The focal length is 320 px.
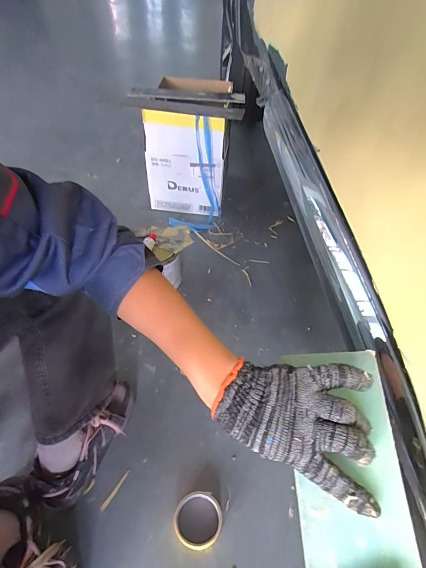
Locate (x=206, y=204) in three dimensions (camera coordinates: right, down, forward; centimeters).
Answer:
(-2.5, -29.9, 120.2)

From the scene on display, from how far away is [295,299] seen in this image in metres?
0.962

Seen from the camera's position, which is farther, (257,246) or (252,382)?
(257,246)

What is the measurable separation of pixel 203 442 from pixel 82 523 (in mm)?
265

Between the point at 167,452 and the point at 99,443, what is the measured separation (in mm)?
148

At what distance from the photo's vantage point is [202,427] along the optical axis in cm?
72.4

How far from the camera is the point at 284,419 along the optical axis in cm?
29.1

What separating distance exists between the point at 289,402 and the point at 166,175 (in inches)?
40.31

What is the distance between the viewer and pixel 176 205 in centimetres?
123.5

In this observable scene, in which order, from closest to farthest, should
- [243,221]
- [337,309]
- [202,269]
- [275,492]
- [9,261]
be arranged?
[9,261] < [337,309] < [275,492] < [202,269] < [243,221]

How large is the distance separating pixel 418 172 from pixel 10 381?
110.7 centimetres

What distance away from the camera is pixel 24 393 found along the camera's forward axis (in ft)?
2.686

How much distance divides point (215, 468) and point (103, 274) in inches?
20.57

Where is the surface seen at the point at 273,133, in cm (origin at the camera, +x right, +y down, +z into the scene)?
(15.1, -37.6, 80.4)

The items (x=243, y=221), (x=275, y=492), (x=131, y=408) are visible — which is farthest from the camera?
(x=243, y=221)

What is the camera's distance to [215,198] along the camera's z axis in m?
1.187

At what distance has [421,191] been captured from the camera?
0.758 meters

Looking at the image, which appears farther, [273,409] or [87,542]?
[87,542]

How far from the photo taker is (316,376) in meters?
0.305

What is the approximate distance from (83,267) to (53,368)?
263mm

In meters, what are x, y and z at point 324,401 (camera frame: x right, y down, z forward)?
(0.101, 0.106, 0.290)

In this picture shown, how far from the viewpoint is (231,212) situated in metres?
1.270

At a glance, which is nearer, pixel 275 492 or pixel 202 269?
pixel 275 492
